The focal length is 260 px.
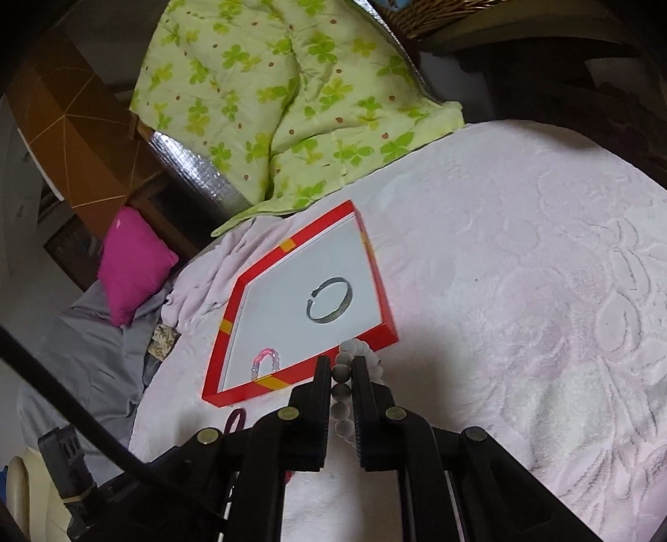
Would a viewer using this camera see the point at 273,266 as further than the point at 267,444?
Yes

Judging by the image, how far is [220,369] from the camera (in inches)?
13.48

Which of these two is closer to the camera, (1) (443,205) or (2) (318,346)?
(2) (318,346)

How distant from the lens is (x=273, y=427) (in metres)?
0.067

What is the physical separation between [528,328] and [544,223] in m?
0.128

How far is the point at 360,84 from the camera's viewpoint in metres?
0.643

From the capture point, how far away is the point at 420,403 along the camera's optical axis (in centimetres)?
17.1

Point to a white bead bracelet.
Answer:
[342,391]

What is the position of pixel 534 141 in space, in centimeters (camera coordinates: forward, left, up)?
(30.1, -33.1, 22.7)

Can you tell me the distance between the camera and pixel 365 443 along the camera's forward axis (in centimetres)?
6.5

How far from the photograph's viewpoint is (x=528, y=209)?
0.757 feet

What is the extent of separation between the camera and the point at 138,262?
0.730m

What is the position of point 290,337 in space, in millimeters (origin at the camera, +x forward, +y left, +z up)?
(309, 52, -80)

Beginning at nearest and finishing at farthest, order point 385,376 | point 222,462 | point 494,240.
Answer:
1. point 222,462
2. point 385,376
3. point 494,240

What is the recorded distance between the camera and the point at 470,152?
38.9 cm

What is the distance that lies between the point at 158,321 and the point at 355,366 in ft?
2.709

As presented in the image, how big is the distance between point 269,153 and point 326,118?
23.1 cm

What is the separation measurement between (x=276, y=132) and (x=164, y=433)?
2.837 ft
